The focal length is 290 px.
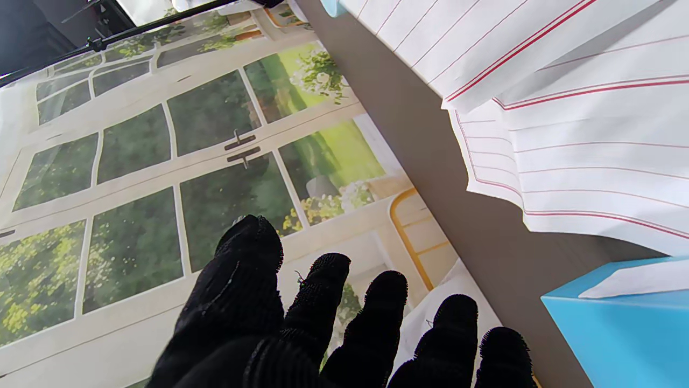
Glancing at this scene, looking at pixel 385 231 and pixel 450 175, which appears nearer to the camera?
pixel 450 175

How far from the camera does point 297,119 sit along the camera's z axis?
2.083ft

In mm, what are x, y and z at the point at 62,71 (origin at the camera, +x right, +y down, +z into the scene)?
(-789, -387, 834)

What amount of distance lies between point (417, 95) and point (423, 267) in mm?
265

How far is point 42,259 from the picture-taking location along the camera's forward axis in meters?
0.54

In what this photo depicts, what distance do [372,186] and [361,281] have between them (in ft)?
0.58

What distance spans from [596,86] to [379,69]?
0.35 metres

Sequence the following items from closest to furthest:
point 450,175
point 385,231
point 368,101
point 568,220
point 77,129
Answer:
point 568,220
point 450,175
point 385,231
point 368,101
point 77,129

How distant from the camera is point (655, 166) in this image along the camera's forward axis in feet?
0.48

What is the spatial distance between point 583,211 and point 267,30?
2.835 ft

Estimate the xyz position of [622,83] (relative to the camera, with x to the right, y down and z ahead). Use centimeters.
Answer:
(14.1, -6.0, 14.3)

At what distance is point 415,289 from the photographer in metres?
0.46

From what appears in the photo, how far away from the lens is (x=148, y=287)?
48.7 cm

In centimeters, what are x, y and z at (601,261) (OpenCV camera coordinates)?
(18.8, 3.9, 20.6)

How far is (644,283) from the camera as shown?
0.14 meters

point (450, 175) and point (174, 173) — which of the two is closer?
point (450, 175)

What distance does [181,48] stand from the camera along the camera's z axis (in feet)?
2.69

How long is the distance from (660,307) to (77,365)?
64.4cm

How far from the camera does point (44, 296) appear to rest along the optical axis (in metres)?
0.50

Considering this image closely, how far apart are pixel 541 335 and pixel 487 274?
0.09 meters

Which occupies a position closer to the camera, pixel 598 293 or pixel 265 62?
pixel 598 293

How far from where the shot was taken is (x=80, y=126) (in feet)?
2.33

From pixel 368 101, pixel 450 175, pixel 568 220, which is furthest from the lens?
pixel 368 101
